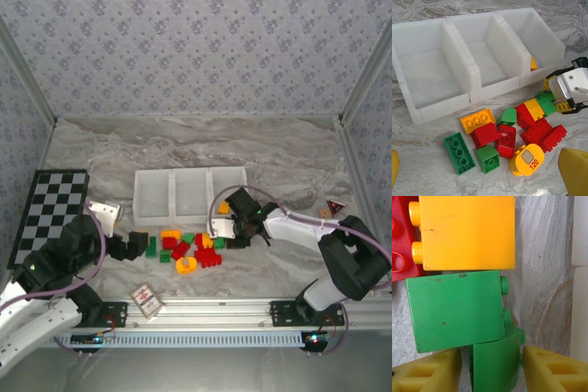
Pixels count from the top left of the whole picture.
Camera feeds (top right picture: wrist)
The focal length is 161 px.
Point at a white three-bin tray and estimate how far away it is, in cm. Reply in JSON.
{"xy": [478, 78], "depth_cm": 28.5}
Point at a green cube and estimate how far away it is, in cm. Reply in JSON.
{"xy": [488, 157], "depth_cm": 26.4}
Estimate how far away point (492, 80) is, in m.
0.373
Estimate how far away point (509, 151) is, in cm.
28.9
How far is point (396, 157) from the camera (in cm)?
9.1
